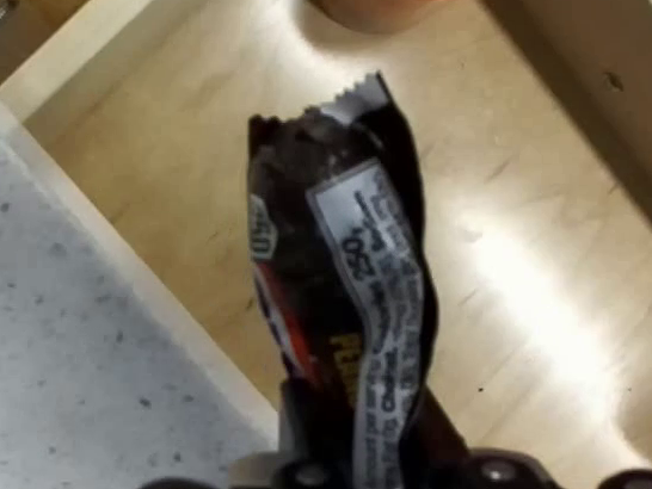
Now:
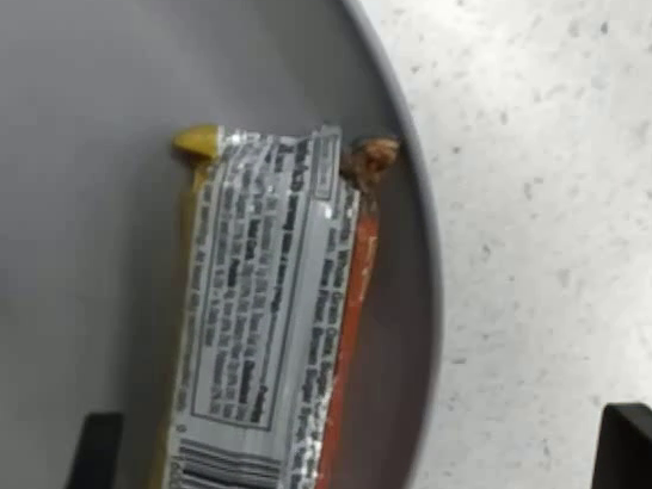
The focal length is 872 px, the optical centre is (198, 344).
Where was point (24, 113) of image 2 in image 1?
out of view
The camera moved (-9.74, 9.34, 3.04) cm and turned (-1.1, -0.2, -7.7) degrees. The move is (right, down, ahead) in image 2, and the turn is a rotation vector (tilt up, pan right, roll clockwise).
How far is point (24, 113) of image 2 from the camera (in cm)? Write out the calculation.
Match in image 1: out of view, so can't triangulate
Estimated depth ≈ 20.1 cm
